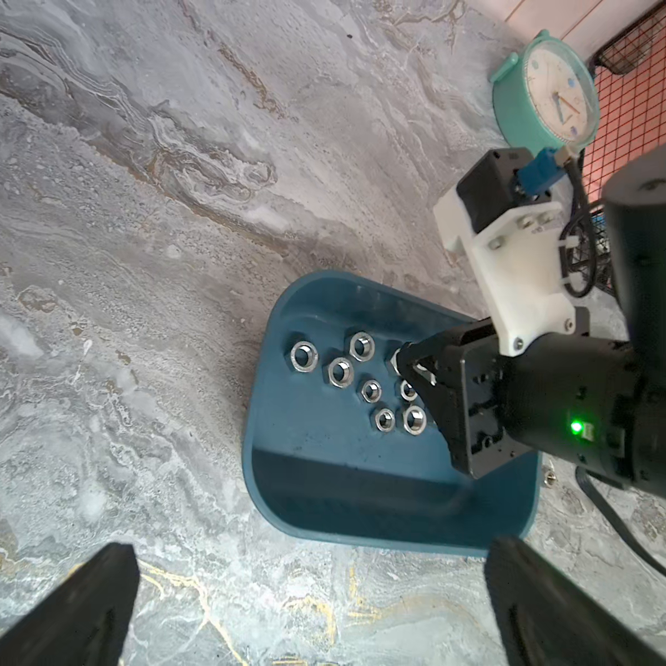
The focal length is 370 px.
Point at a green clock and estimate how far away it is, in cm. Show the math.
Position in the image: (545, 100)
Endpoints: (511, 54), (579, 151)
Span in the image = √((579 − 511)² + (151 − 54)²) = 118 px
Actual span ≈ 12.3 cm
Depth = focal length × actual span ÷ span in the image = 370 × 12.3 ÷ 118 = 38.6 cm
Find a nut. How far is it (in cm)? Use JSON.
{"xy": [305, 354], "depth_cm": 30.4}
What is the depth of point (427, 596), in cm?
32.2
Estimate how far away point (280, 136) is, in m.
0.324
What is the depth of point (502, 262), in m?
0.184
